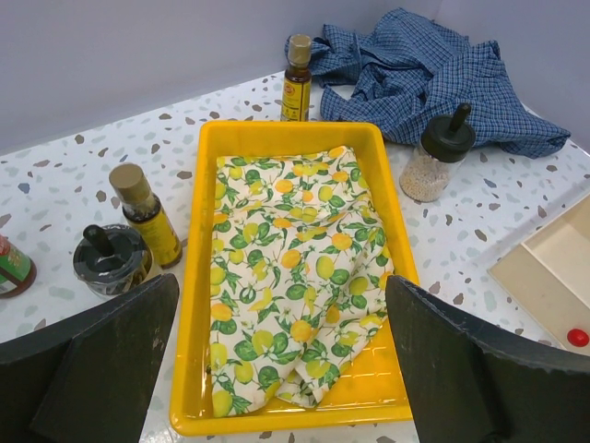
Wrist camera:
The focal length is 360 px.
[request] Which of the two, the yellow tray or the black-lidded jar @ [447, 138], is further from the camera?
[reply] From the camera's viewpoint, the farther of the yellow tray and the black-lidded jar @ [447, 138] is the black-lidded jar.
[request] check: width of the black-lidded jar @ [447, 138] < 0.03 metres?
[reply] no
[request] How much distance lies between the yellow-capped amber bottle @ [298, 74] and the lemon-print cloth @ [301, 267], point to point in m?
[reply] The yellow-capped amber bottle @ [298, 74] and the lemon-print cloth @ [301, 267] are 0.260 metres apart.
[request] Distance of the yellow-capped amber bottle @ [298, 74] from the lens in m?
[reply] The yellow-capped amber bottle @ [298, 74] appears at a camera distance of 0.475 metres.
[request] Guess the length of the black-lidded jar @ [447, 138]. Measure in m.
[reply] The maximum extent of the black-lidded jar @ [447, 138] is roughly 0.147 metres.
